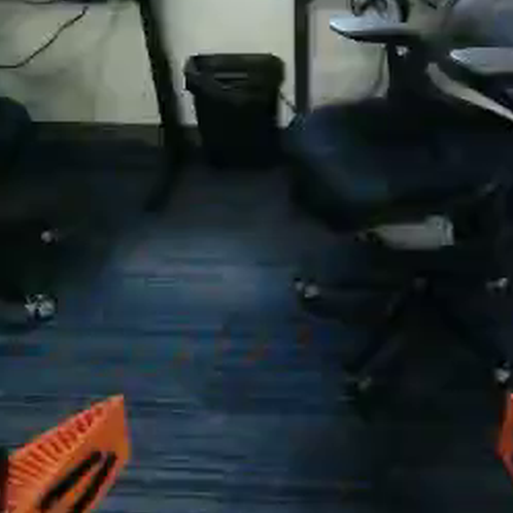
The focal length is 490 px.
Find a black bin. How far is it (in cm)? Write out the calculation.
Location: (237, 106)
Edges: (233, 54), (233, 165)
Size in the image = 165 - 54 = 111 px
Real size ~ 42.7 cm
Distance = focal length * real size / size in the image = 490 * 42.7 / 111 = 188.5 cm
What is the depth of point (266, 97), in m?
1.929
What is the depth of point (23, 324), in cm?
139.2
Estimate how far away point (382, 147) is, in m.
1.033
